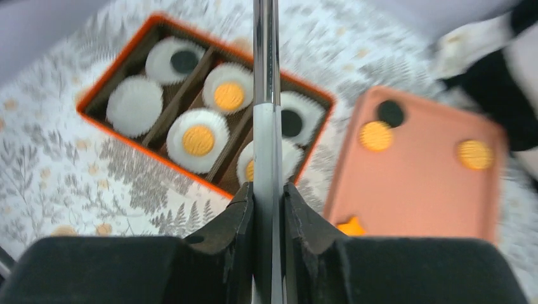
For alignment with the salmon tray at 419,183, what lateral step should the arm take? 8.8 inches to the right, more or less.
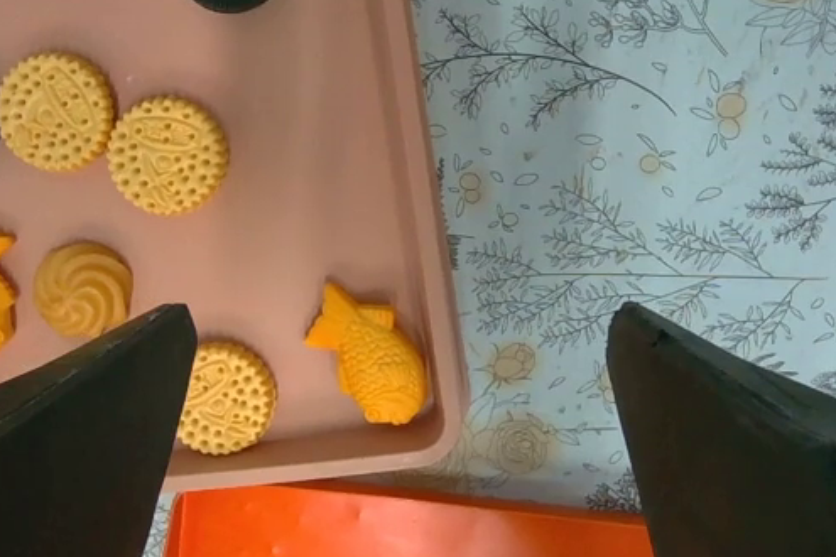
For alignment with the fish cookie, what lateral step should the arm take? 0.4 inches to the left, more or less.
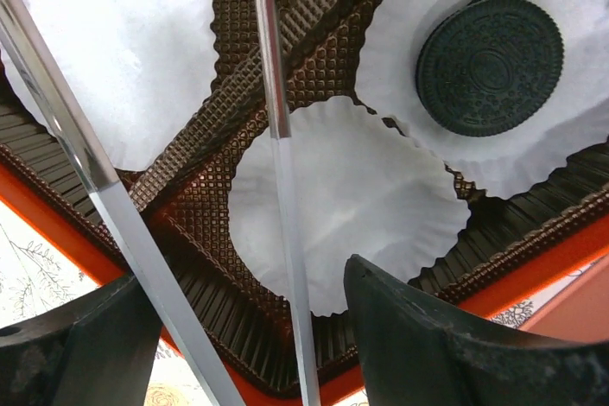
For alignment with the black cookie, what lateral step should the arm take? 3.2 inches to the right, more or less.
